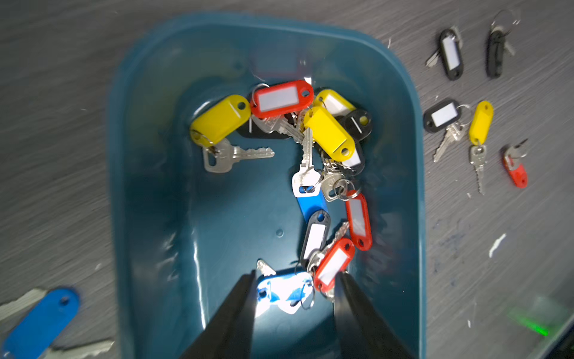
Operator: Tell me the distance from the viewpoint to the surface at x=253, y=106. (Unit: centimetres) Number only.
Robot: 15.0
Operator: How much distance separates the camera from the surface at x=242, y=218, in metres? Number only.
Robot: 0.158
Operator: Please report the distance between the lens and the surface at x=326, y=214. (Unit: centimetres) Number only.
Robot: 17.0
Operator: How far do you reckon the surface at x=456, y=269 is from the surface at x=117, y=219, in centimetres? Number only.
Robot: 30.3
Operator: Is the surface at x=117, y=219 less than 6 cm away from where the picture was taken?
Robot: No.
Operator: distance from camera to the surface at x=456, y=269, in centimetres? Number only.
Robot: 22.2
